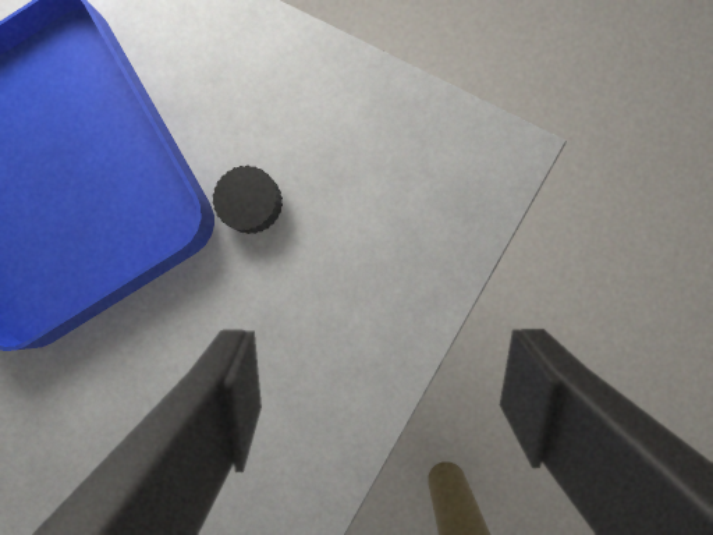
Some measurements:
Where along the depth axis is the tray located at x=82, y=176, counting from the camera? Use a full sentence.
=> Measured from the camera, the tray located at x=82, y=176 is 38.2 cm away.
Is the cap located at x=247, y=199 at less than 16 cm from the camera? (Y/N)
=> N
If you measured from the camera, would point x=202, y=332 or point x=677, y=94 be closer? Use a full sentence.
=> Of point x=202, y=332 and point x=677, y=94, the shallower in depth is point x=202, y=332.
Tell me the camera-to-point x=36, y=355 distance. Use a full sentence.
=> Relative to the camera, point x=36, y=355 sits at a depth of 37.1 cm.
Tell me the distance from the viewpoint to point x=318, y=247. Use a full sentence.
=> Point x=318, y=247 is at a depth of 35.8 cm.
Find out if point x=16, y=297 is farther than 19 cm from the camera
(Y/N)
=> Y
